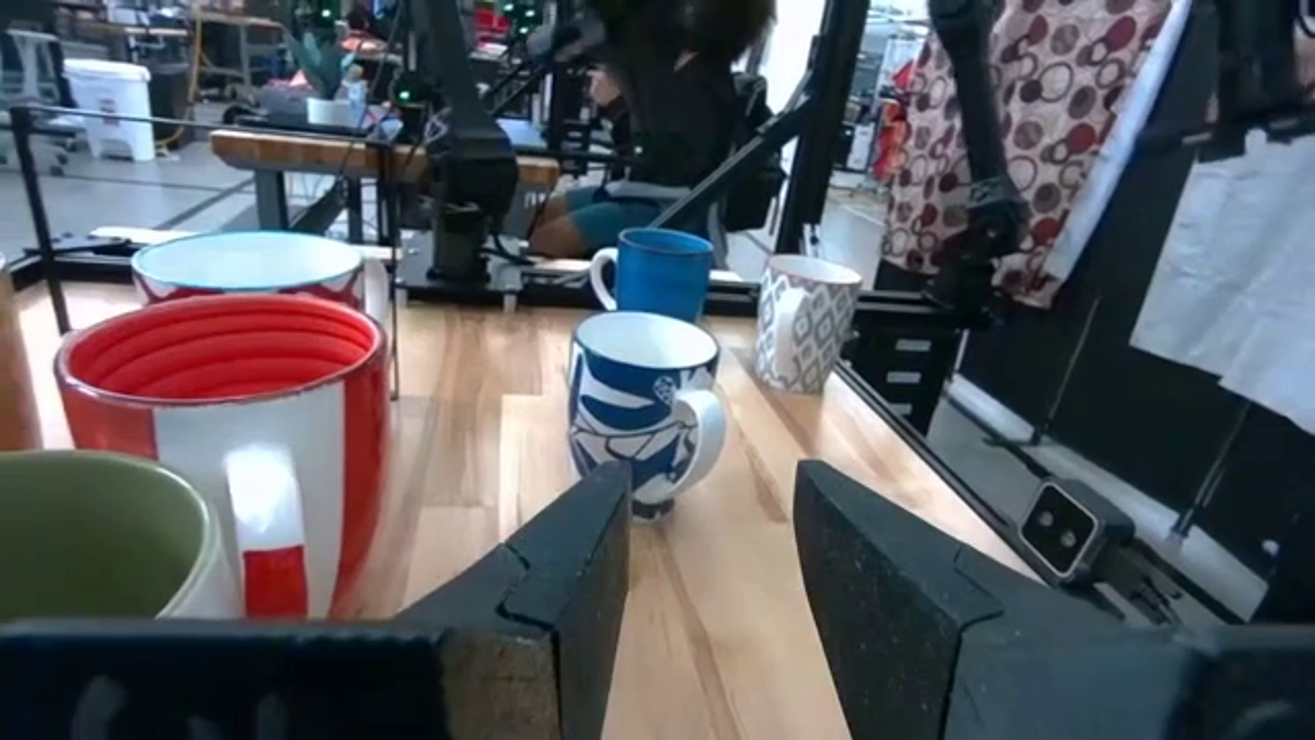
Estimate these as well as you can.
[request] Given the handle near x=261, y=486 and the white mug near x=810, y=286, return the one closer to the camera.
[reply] The handle
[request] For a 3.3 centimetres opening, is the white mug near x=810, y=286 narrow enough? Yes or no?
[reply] No
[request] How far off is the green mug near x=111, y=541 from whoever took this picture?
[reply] 17.0 centimetres
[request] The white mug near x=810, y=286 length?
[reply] 11.9 centimetres
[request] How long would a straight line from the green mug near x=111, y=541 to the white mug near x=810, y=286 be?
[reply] 46.3 centimetres
